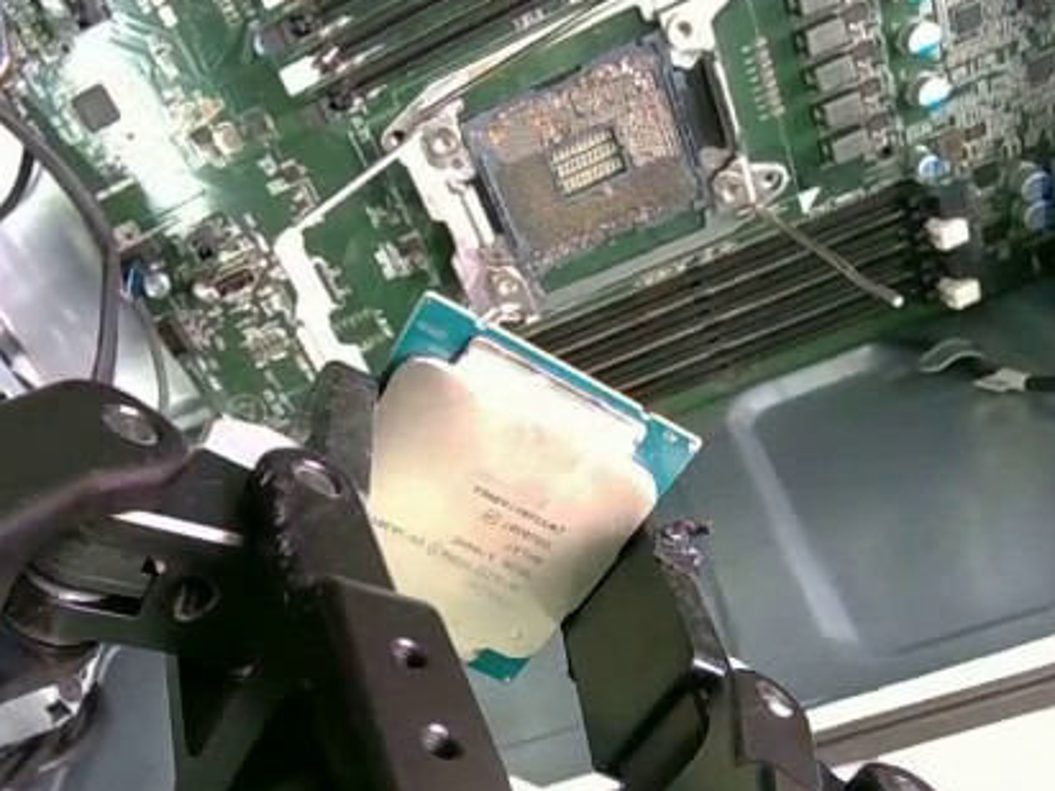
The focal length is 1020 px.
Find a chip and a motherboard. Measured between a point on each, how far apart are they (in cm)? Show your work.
Chip: at (585, 159), depth ≈ 29.0 cm
Motherboard: at (687, 159), depth ≈ 28.9 cm
Difference across the image ≈ 2.9 cm
Depth difference = 29.0 − 28.9 = 0.1 cm
Distance = √(difference across the image² + depth difference²) = √(2.9² + 0.1²) = 2.9 cm
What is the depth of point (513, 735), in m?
0.258
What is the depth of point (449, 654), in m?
0.089
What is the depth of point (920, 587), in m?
0.243
